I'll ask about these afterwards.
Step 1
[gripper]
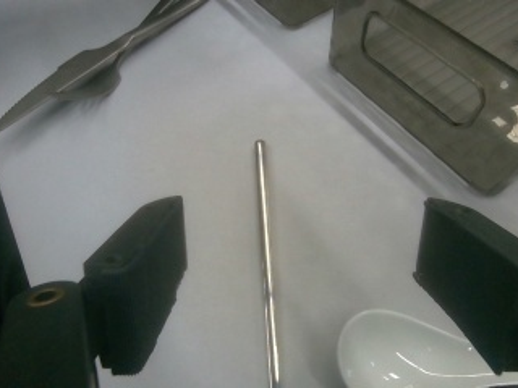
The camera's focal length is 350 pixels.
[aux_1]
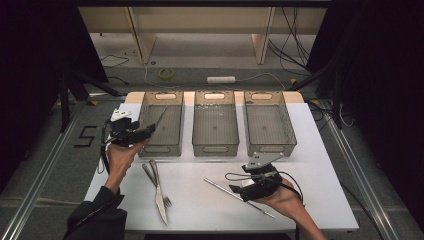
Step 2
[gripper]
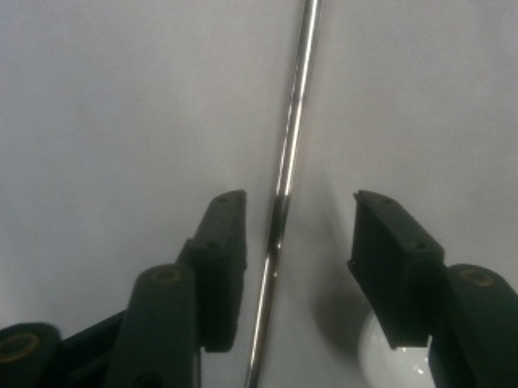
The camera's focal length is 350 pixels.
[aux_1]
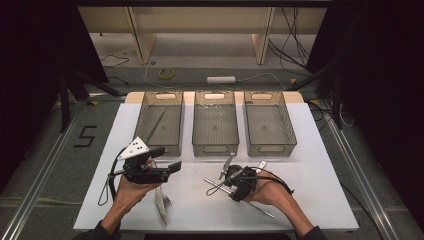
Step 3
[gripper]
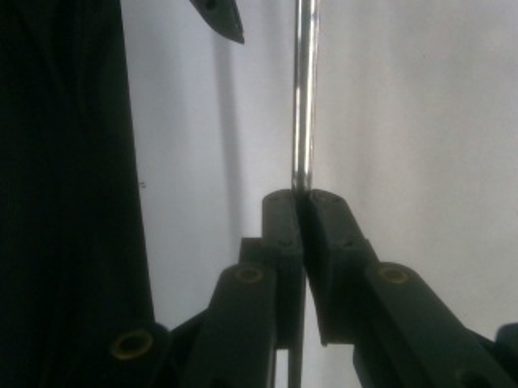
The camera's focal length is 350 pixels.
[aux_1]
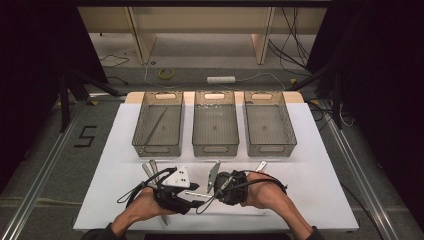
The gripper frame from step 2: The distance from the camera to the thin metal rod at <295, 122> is 12.0 centimeters.
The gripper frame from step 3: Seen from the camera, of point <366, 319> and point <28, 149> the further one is point <28, 149>.
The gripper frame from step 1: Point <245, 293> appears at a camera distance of 18.6 centimeters.
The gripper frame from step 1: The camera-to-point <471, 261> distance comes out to 7.8 centimeters.
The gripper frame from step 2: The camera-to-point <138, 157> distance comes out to 12.0 centimeters.
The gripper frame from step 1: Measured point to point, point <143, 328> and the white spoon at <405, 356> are 14.2 centimeters apart.
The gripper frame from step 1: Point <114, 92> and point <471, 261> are 26.3 centimeters apart.
